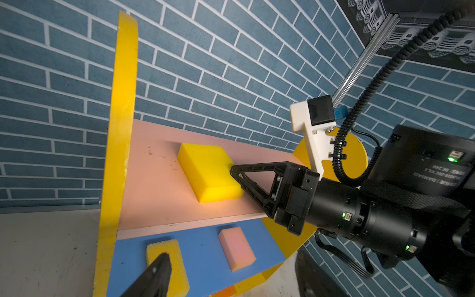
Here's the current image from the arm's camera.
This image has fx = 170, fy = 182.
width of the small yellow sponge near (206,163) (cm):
7
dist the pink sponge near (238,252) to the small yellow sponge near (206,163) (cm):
33
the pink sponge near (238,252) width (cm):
7
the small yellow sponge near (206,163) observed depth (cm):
22
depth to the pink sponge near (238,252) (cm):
45
